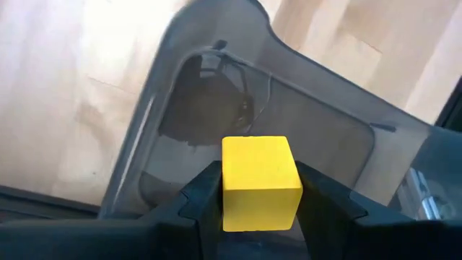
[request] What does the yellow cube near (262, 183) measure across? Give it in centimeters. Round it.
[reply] 3
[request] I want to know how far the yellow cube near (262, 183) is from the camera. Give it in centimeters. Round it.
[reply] 9
